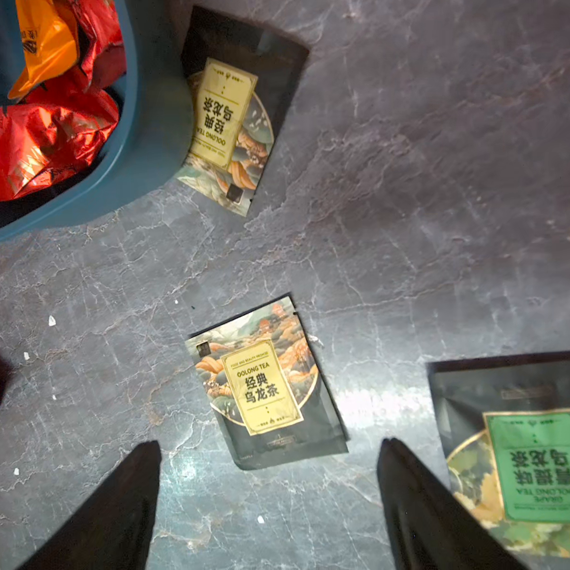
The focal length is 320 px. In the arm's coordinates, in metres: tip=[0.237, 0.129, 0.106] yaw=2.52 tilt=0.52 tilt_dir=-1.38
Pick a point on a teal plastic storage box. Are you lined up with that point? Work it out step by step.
Teal plastic storage box: at (150, 149)
Where the gripper would land: (331, 353)
Error right in the picture ≈ -0.081 m
Error up in the picture ≈ 0.102 m
Picture right, in the arm's axes = (cos(yaw), sin(yaw)) = (cos(2.52), sin(2.52)) = (-0.813, 0.582)
Picture up, in the arm's axes = (-sin(yaw), cos(yaw)) = (-0.582, -0.813)
Move = error right × picture right + error up × picture up = -0.081 × (-0.813, 0.582) + 0.102 × (-0.582, -0.813) = (0.006, -0.130) m
New position = tip + move = (0.237, 0.129) + (0.006, -0.130) = (0.243, -0.001) m
Distance to move = √(0.006² + (-0.130)²) = 0.130 m
Lined up (within 0.02 m)? 0.130 ≥ 0.02, so no
